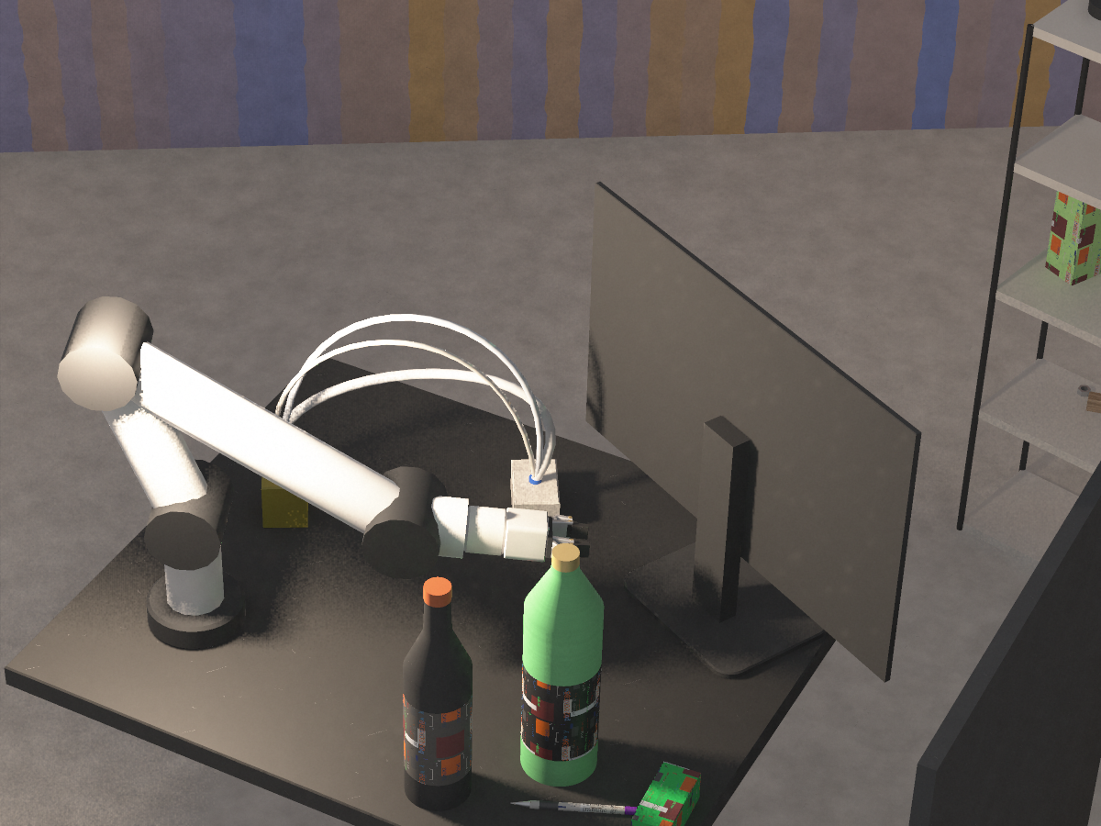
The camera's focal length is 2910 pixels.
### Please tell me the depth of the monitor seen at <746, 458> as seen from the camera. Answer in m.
about 3.37 m

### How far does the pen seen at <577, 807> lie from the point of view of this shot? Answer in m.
about 3.26 m

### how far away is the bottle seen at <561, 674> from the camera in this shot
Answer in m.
about 3.19 m

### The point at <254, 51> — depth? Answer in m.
about 5.82 m

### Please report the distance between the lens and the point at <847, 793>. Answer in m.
about 4.52 m

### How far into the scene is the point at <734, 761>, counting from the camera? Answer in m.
about 3.34 m

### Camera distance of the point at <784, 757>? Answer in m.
about 4.58 m

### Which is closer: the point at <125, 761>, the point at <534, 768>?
the point at <534, 768>

